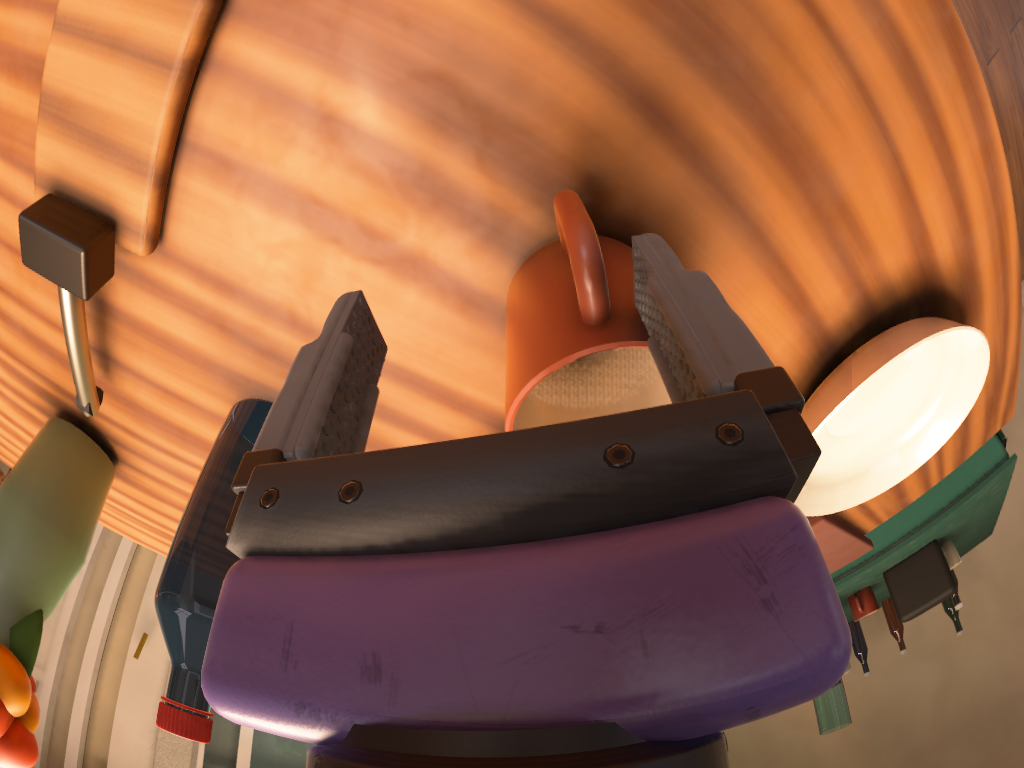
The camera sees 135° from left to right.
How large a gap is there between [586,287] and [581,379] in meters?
0.118

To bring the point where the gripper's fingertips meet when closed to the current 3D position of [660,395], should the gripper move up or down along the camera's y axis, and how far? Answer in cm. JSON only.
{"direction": "down", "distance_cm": 3.8}

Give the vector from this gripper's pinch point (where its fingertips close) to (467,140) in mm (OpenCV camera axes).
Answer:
(-16, -80, 27)

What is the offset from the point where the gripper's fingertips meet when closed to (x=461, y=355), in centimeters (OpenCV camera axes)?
(-2.7, 1.4, 11.6)

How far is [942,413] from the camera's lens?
11.04 inches

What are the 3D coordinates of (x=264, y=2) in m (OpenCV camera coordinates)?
(-0.111, -0.171, 0.117)

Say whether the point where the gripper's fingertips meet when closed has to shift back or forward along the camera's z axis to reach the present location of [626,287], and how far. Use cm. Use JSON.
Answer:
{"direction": "forward", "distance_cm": 1.9}

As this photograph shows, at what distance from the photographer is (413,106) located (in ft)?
0.538

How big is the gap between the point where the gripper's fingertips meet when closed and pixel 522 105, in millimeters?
94

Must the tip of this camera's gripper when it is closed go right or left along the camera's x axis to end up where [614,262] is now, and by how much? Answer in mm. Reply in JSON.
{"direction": "right", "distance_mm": 50}

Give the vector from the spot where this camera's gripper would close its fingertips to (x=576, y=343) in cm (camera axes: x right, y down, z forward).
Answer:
(2.6, 1.8, -0.3)

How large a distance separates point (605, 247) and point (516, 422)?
93 millimetres

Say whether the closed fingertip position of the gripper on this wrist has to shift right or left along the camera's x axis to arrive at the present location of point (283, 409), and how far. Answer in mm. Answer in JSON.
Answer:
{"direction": "left", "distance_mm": 55}

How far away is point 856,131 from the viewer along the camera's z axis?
0.158 meters

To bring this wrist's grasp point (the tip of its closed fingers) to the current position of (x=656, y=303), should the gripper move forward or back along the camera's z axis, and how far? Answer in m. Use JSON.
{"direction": "back", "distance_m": 0.030}

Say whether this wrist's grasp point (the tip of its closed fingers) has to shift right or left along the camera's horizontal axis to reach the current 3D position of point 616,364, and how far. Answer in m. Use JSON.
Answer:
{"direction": "right", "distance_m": 0.066}

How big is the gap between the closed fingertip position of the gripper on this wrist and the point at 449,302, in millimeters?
96

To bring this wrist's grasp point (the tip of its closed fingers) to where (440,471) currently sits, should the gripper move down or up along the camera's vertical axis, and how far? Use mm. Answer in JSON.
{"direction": "down", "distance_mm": 46}

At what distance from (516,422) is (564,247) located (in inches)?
3.27

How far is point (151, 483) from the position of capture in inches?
14.98
